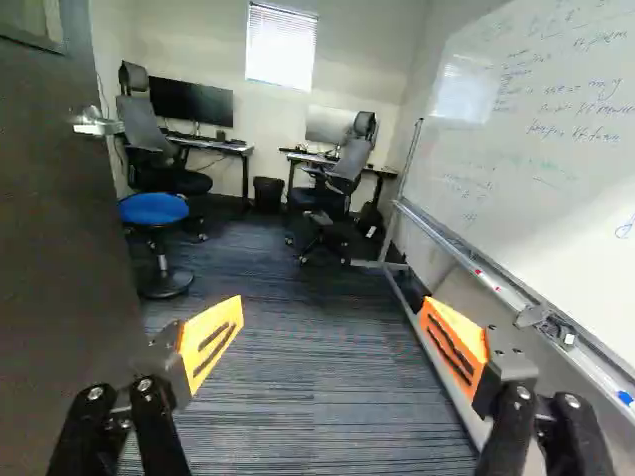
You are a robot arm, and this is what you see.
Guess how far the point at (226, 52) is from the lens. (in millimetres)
2596
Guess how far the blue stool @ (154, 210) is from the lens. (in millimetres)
1272
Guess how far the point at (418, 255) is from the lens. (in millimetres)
2028
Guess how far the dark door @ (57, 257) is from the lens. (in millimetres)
549
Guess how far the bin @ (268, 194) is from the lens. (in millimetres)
2981
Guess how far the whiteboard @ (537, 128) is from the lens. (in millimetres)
791
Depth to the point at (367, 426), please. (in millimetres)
960
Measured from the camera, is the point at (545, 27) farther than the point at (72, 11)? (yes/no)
yes
